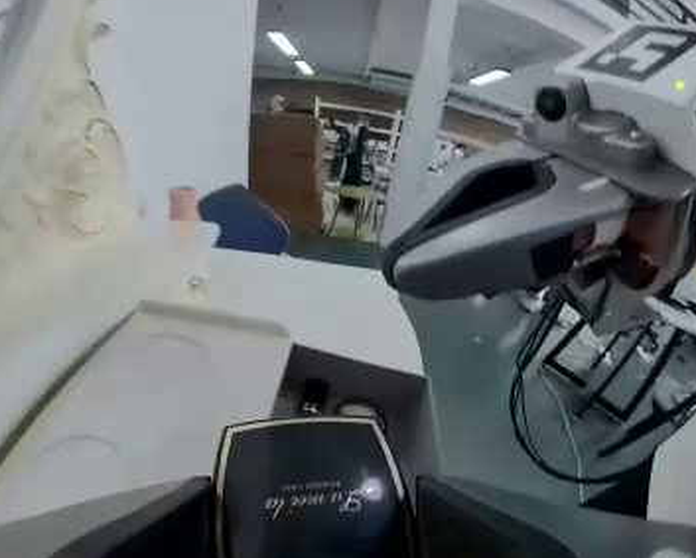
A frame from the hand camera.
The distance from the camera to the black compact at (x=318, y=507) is 83 mm.
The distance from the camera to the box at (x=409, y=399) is 258 mm.
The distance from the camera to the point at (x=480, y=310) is 2375 mm.
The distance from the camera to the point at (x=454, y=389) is 1525 mm.
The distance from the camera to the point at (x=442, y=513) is 74 mm.
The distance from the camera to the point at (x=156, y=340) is 200 mm.
